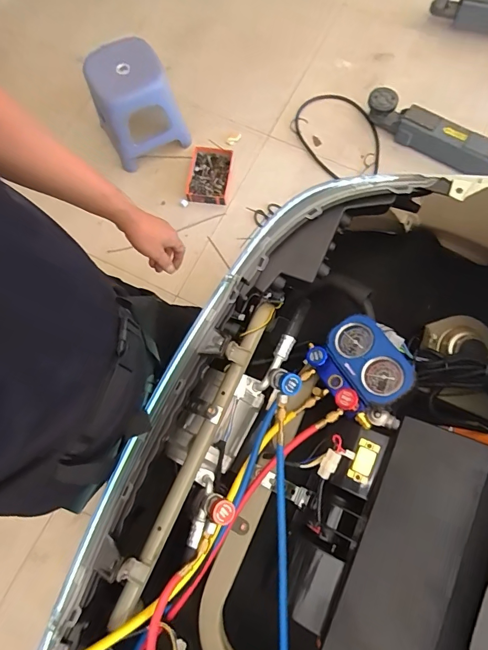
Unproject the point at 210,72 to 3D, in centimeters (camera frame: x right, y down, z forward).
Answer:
(-15.3, -114.7, 183.3)

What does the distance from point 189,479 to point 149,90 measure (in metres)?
1.382

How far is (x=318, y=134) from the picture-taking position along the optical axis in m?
1.698

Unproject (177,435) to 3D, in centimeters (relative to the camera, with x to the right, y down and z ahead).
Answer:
(-10.8, 17.8, 65.3)

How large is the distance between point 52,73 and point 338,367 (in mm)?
2193

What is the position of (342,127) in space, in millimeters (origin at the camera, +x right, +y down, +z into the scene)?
(413, -830, 1700)

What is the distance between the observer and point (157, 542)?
549mm

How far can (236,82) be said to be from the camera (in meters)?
1.802

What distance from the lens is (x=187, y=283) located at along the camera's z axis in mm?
1535

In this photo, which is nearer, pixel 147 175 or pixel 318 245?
pixel 318 245

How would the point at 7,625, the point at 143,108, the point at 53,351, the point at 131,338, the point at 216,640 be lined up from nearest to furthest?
1. the point at 53,351
2. the point at 131,338
3. the point at 216,640
4. the point at 7,625
5. the point at 143,108

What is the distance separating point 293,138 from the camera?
1678 mm

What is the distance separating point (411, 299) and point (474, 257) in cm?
19.5

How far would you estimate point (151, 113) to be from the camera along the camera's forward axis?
1.548 meters

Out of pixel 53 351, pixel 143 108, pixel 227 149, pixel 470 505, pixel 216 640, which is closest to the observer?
pixel 53 351

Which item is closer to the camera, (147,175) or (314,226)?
(314,226)

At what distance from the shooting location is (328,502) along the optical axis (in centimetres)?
64.6

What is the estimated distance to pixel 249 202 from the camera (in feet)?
5.284

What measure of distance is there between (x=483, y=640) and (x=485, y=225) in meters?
0.724

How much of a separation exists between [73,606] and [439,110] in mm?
1914

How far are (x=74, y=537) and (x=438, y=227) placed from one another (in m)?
1.508

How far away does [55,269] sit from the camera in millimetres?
320

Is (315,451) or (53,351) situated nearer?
(53,351)
